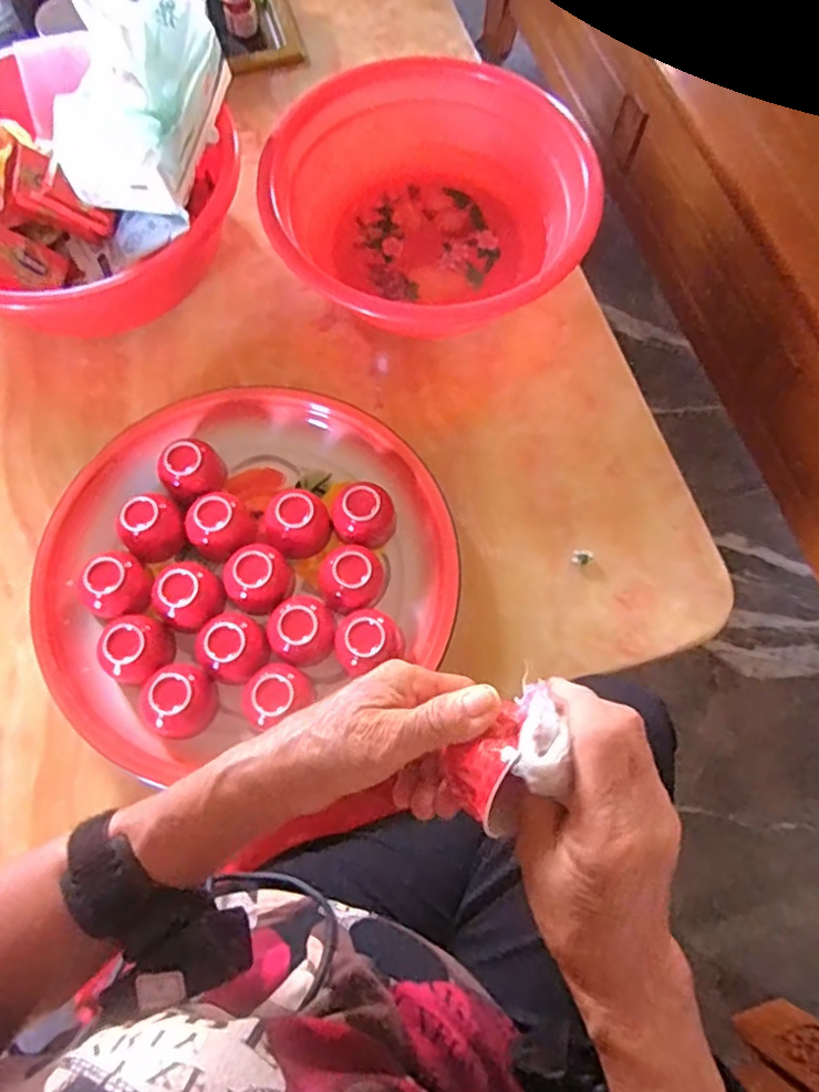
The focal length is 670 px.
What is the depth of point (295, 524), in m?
0.542
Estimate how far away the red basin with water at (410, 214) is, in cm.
63.9
